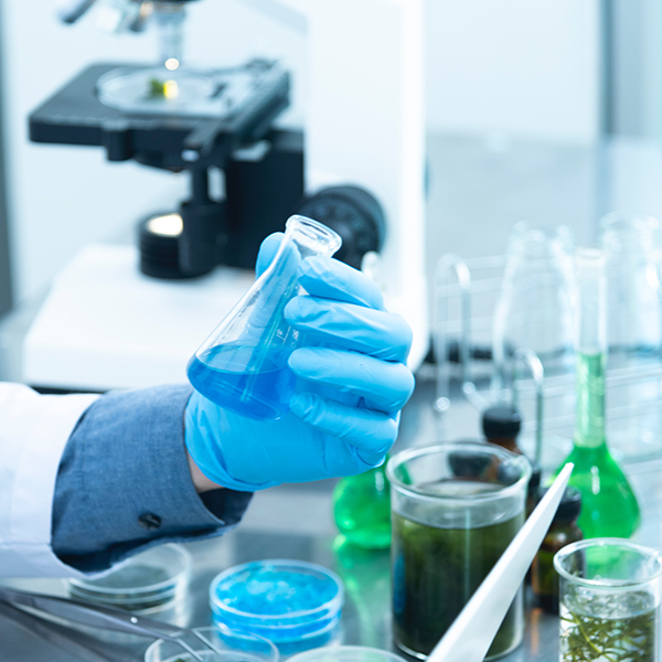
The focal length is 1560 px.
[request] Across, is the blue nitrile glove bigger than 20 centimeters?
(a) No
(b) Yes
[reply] a
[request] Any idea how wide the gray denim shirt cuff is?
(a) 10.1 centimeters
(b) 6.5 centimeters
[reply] a
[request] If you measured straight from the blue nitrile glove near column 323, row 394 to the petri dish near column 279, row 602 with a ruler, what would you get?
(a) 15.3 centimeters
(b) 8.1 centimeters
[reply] a
